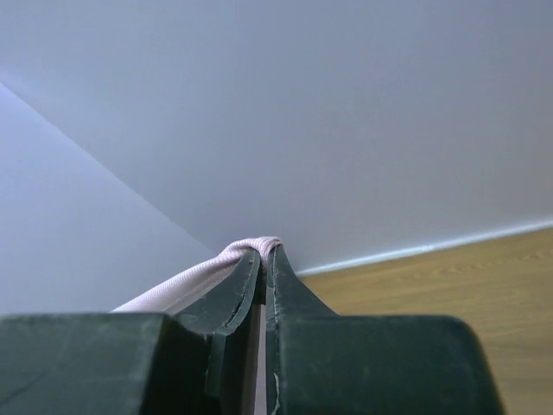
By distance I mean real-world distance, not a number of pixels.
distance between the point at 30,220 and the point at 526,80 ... 970 mm
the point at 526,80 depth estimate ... 507 mm
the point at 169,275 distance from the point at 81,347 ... 1004 mm
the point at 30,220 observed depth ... 740 mm
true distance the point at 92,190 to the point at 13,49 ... 335 mm
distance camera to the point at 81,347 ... 32 mm
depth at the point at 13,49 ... 671 mm
